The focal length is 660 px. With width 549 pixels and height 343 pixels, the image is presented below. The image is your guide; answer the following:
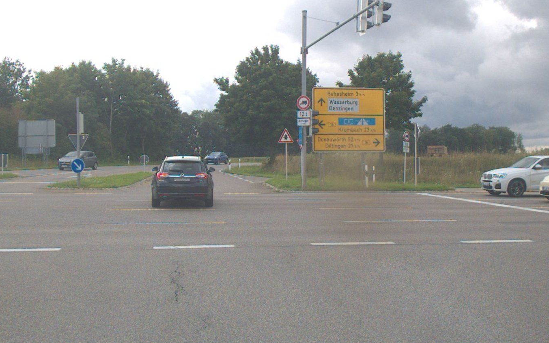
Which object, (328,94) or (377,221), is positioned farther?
(328,94)

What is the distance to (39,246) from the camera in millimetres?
11256

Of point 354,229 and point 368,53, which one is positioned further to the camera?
point 368,53

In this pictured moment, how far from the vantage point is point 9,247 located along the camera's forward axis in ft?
37.0

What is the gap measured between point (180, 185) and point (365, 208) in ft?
17.7

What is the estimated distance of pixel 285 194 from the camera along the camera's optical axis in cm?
2506

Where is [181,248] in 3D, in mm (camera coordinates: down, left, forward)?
(1256, 1589, 11269)

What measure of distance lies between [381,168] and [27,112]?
124 feet

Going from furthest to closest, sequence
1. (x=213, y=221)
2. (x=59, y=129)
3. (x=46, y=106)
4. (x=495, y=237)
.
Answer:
(x=59, y=129) → (x=46, y=106) → (x=213, y=221) → (x=495, y=237)

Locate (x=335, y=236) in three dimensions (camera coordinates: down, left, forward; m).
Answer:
(1.22, -1.21, 12.97)

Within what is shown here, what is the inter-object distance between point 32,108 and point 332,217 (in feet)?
176

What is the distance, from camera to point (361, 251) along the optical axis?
11.0 metres

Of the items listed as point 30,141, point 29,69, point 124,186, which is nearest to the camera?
point 124,186

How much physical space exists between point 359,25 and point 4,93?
59184 mm

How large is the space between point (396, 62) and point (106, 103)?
4400cm

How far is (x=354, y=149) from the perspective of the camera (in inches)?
1181

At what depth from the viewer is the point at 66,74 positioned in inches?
2616

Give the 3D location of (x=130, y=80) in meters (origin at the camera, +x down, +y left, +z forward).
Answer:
(-10.49, 17.26, 78.83)

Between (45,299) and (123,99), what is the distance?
73.7 meters

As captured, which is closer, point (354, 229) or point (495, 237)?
point (495, 237)

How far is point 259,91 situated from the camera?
58.8 meters

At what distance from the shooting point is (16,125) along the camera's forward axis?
2336 inches

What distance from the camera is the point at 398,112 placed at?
46.2 meters
